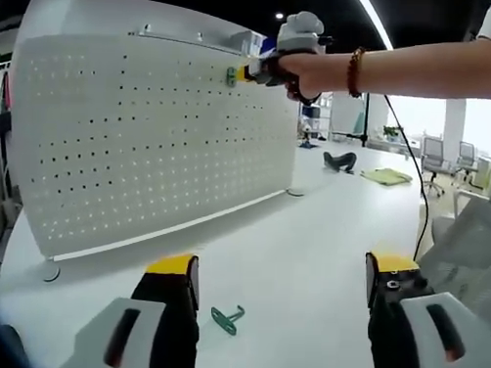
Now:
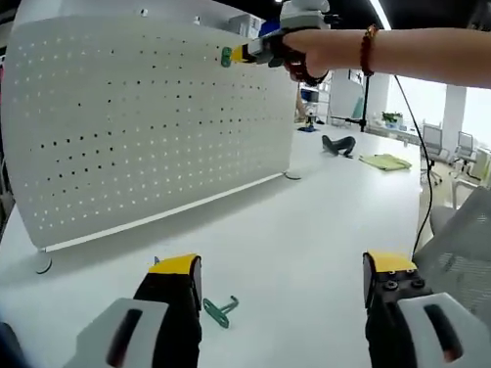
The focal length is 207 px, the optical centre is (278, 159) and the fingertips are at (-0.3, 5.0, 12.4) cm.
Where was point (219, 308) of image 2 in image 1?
[226, 317]
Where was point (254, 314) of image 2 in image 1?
[260, 323]
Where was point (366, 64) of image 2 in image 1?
[353, 85]
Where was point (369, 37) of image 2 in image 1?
[355, 60]
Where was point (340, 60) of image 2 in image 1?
[331, 81]
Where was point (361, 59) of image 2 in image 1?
[348, 81]
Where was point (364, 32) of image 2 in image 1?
[351, 56]
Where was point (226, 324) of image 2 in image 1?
[233, 331]
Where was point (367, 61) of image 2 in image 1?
[354, 82]
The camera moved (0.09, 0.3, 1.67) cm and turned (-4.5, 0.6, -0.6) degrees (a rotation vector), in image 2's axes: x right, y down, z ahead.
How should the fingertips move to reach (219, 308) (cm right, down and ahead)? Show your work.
Match in image 1: (226, 317)
Lens distortion: too large to triangulate
Estimated depth ≈ 19.5 cm
Right of the camera ≈ -7.2 cm
Down from the camera ≈ 18.0 cm
Offset = (right, down, depth) - fingertips = (-7.2, 18.0, 19.5) - (-0.3, 5.0, 12.4) = (-6.9, 13.0, 7.1) cm
Would closing now pinch that exact spot? no
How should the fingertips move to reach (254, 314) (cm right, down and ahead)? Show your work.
Match in image 1: (260, 323)
Lens distortion: too large to triangulate
Estimated depth ≈ 19.5 cm
Right of the camera ≈ -2.8 cm
Down from the camera ≈ 18.5 cm
Offset = (right, down, depth) - fingertips = (-2.8, 18.5, 19.5) - (-0.3, 5.0, 12.4) = (-2.5, 13.5, 7.1) cm
Would closing now pinch that exact spot? no
